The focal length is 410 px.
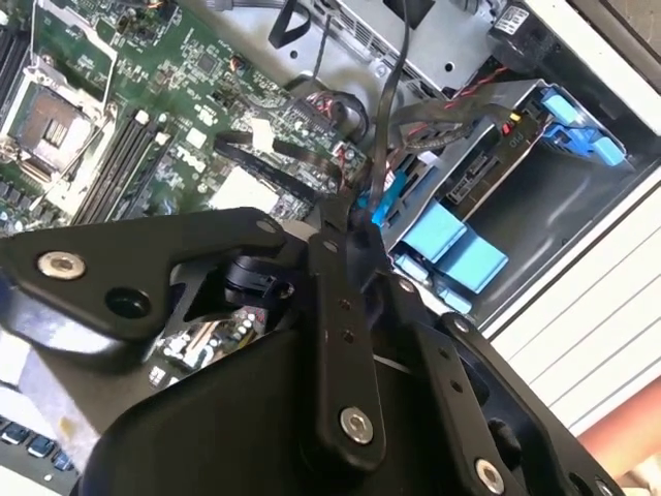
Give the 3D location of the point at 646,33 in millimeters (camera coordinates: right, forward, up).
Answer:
(128, 163, 86)

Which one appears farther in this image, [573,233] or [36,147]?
[36,147]

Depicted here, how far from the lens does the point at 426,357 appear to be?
0.088m

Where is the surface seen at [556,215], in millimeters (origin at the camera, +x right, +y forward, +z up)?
(131, 235, 18)

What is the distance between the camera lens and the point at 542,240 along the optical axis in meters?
0.229

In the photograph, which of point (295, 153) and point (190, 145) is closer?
point (295, 153)

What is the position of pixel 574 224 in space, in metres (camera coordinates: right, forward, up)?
(0.130, 0.214, 0.012)

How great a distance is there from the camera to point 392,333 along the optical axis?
0.105 metres

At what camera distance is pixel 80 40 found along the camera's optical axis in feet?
1.014

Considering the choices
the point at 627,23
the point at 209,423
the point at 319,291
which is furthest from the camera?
the point at 627,23

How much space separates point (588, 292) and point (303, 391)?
0.411 m

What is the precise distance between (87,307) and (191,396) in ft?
0.070

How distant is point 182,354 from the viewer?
40.0 cm

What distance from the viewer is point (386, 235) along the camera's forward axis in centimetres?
23.6

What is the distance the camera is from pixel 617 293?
0.393 meters

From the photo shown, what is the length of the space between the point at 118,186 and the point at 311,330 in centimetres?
31.1

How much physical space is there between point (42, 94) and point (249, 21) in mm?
174

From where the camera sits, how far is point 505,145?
19.2cm

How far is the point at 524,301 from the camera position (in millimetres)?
211

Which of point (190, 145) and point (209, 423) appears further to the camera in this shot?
point (190, 145)

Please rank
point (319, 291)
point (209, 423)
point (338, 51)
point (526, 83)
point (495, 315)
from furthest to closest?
point (338, 51) → point (495, 315) → point (526, 83) → point (319, 291) → point (209, 423)

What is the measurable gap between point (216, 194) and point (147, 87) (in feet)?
0.322

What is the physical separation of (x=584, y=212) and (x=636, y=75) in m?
0.070
